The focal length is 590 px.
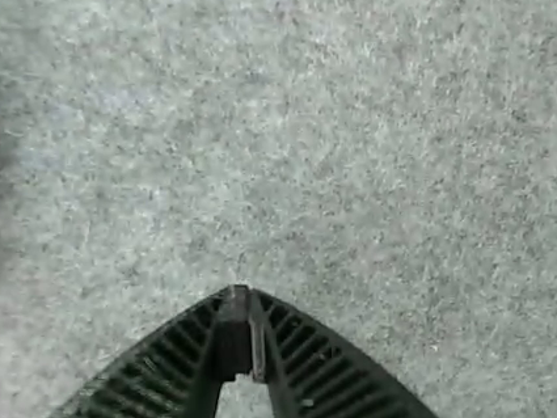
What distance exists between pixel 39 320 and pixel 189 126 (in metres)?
0.059

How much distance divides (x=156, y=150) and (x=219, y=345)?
0.055m

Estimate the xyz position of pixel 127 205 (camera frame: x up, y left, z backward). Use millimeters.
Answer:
(1, 37, -146)

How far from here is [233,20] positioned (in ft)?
0.492

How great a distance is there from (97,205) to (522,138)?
11.0 cm

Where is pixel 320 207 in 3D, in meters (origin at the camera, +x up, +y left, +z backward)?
(0.000, -0.011, -0.152)

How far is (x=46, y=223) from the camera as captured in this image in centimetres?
14.4

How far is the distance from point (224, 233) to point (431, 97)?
0.064 m

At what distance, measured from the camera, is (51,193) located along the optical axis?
0.144 metres

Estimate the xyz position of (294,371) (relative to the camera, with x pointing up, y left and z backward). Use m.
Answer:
(-0.028, -0.003, -0.104)

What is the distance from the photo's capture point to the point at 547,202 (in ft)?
0.520

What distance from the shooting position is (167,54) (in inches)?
5.82

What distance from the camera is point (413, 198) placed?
0.506 ft

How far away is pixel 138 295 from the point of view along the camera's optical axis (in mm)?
146

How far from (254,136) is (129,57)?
0.036m

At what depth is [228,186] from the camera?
149 mm

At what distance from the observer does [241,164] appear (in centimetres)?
14.9

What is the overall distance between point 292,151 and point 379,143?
23 millimetres
